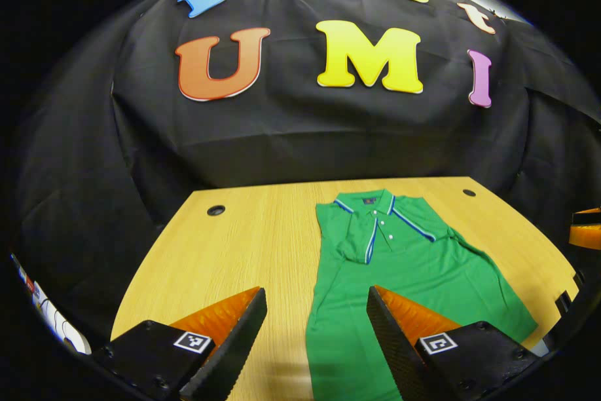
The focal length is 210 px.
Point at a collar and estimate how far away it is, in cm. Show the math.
Position in the image: (348, 200)
Opposite edges: (335, 200), (394, 202)
Apparent size = √((394 − 335)² + (202 − 200)²) = 59 px
Physical size ≈ 15.4 cm
Depth = focal length × physical size ÷ apparent size = 210 × 15.4 ÷ 59 = 54.8 cm
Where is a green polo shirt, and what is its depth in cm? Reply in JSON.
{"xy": [392, 248], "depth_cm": 37.0}
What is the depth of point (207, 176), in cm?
60.6
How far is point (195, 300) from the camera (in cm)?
25.8
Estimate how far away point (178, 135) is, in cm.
50.6
